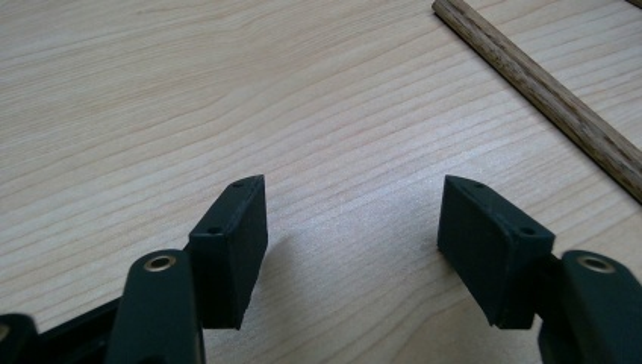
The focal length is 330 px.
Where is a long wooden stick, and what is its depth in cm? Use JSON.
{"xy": [603, 143], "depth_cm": 11.7}
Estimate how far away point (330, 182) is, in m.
0.124
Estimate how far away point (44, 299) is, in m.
0.110
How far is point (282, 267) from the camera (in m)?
0.109
